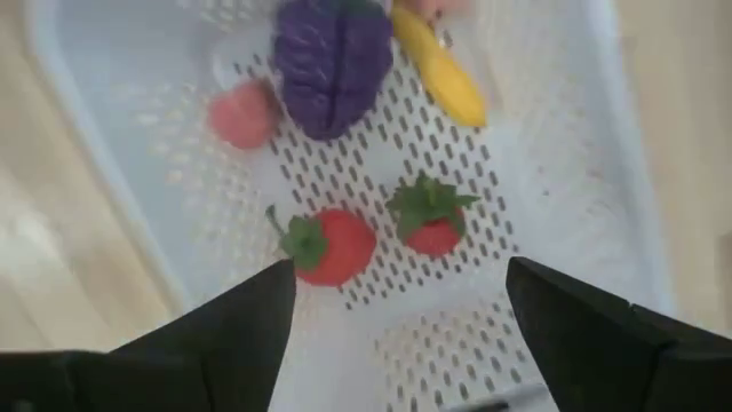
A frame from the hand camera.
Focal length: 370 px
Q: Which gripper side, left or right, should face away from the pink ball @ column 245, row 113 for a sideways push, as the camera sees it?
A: Right.
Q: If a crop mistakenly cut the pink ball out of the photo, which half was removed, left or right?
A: Left.
